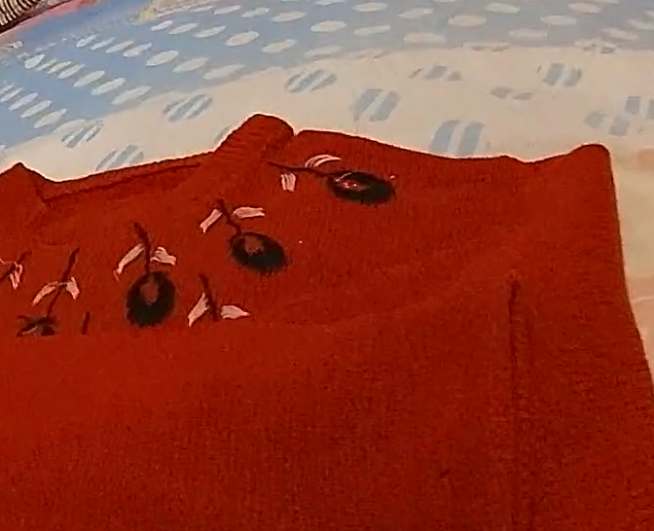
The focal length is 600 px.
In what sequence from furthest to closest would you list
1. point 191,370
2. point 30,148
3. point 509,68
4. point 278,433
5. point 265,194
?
1. point 30,148
2. point 509,68
3. point 265,194
4. point 191,370
5. point 278,433

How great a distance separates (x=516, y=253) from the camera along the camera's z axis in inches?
6.47

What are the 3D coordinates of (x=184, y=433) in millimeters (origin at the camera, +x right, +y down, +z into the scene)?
(-32, 37, 128)

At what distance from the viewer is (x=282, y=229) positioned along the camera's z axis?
0.226 metres

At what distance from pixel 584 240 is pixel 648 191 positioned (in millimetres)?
74

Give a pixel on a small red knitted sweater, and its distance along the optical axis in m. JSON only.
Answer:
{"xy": [199, 417], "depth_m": 0.130}

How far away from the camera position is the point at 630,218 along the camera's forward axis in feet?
0.662

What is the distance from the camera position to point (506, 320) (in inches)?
5.22

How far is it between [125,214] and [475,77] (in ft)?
0.661

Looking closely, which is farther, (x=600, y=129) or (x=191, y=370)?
(x=600, y=129)

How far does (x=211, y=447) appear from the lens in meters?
0.123

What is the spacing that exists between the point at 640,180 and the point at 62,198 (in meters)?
0.269

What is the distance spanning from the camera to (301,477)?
11.5 centimetres

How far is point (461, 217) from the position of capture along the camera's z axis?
20.7 cm

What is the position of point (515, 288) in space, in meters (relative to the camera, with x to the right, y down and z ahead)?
(0.046, 0.004, 0.142)

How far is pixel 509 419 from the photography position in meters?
0.115

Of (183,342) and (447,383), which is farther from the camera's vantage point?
(183,342)

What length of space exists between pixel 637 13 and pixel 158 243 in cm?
45.9
